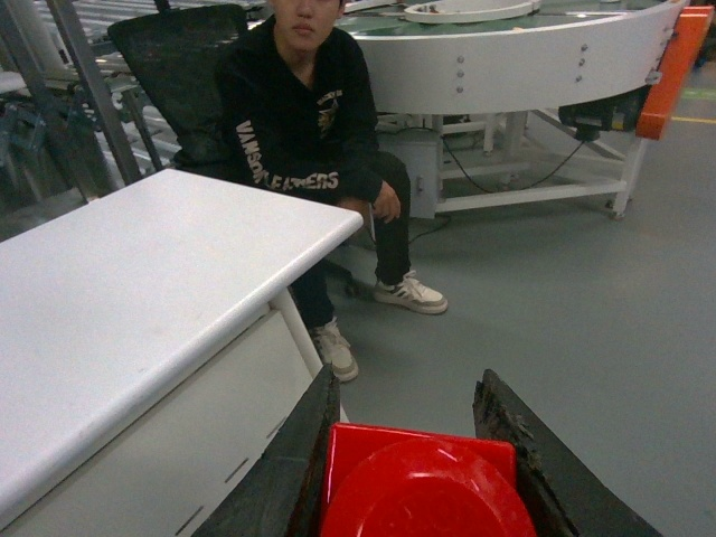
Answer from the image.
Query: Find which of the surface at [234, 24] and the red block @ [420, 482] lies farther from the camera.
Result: surface at [234, 24]
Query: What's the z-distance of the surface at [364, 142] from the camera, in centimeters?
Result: 130.9
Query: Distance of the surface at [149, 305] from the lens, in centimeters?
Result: 52.8
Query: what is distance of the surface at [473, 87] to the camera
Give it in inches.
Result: 55.7
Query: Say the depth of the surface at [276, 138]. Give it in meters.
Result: 1.175
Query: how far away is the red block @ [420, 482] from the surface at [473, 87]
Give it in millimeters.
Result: 1532
